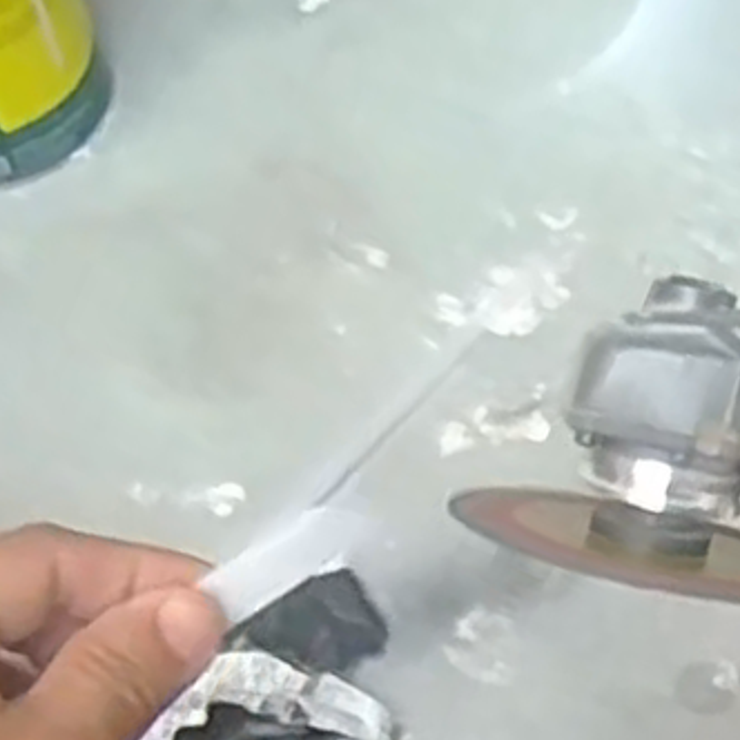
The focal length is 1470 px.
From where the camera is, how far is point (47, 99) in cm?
99.8

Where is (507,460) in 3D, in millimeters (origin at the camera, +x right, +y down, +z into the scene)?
(82, 54, 868)

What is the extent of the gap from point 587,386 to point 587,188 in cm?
65.6

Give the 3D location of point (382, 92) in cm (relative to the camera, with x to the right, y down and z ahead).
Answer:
(1.0, -19.1, 104.1)

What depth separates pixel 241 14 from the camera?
1.101 metres

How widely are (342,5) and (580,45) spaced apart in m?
0.179

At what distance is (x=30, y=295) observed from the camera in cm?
97.9

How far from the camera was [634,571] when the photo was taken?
325mm

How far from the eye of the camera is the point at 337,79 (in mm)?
1053

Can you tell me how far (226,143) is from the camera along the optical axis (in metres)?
1.032

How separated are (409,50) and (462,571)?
41.6 centimetres

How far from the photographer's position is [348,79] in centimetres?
105.1

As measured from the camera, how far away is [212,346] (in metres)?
0.940

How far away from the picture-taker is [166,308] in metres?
0.962

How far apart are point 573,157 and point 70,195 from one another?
341 mm

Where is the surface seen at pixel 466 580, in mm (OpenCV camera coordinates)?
(55, 120, 830)

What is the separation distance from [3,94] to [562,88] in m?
0.370

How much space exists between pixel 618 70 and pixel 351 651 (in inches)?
18.52
